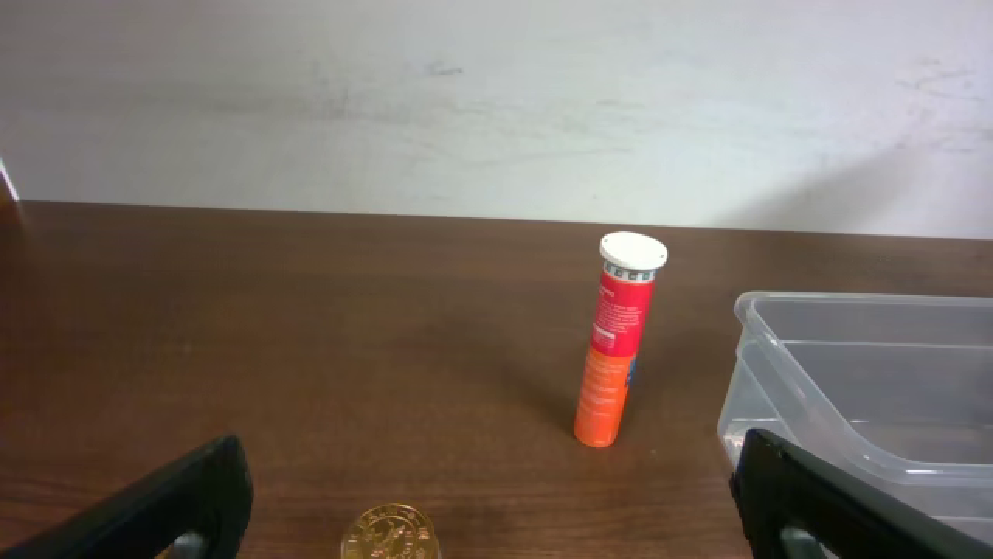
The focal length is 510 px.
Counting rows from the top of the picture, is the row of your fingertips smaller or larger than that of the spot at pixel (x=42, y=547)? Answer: Smaller
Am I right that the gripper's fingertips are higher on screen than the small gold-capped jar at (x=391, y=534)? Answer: Yes
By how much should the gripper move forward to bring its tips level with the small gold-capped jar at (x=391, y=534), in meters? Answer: About 0.104 m
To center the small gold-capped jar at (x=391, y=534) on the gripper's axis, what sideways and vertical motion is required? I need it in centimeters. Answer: 5.4 cm to the left, then 16.1 cm down
